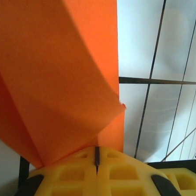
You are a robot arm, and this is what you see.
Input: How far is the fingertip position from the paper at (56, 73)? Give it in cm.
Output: 5
